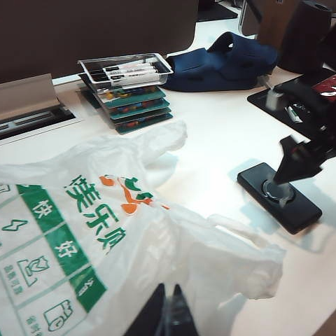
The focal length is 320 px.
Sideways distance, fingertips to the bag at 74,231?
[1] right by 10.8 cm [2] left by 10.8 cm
[2] left by 10.8 cm

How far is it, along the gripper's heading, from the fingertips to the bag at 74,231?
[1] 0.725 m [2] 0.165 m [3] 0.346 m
[2] 0.165 m

